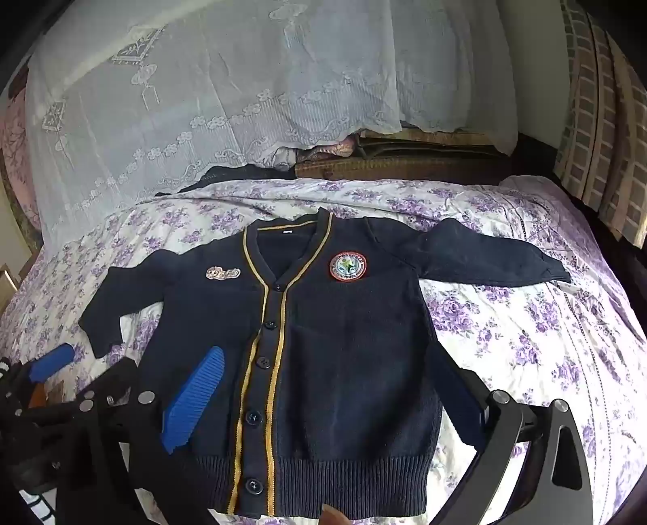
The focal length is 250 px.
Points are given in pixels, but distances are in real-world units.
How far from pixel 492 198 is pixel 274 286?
1.467 feet

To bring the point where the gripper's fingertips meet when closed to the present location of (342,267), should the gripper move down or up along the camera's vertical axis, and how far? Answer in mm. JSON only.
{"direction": "up", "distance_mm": 47}

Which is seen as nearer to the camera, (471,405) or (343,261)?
(471,405)

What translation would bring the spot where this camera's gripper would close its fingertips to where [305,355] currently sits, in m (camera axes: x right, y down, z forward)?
(-0.020, 0.041, 0.101)

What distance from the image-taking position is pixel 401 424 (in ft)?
0.571

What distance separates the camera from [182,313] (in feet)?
0.963

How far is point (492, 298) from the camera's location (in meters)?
0.274

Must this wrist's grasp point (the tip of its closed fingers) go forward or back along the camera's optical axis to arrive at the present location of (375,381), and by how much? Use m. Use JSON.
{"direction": "forward", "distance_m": 0.081}

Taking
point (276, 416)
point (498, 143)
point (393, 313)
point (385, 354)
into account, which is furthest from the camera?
point (498, 143)

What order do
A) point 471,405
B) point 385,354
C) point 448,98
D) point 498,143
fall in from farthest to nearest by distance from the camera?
point 498,143, point 448,98, point 385,354, point 471,405

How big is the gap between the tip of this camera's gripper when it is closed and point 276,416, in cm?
11.0

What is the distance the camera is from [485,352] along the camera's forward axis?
0.725 feet

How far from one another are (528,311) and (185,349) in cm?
43.9

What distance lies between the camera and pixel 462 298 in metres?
0.282

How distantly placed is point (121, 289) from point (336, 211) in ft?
1.326

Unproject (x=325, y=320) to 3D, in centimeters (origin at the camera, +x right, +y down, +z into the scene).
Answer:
(0.1, 5.0, 27.4)

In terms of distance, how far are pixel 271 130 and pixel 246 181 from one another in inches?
6.49

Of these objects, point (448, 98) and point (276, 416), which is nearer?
point (276, 416)

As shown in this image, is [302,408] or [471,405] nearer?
[471,405]

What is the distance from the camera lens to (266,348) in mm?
240

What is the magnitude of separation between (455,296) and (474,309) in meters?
0.031

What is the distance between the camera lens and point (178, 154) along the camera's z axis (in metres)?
0.604

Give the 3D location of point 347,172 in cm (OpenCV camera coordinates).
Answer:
(6.4, -28.3, 64.6)

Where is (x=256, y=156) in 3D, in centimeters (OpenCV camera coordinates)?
(-19.6, -34.0, 63.7)

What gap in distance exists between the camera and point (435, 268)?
309 mm

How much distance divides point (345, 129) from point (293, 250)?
0.406 meters

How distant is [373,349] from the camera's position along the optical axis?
0.238 meters
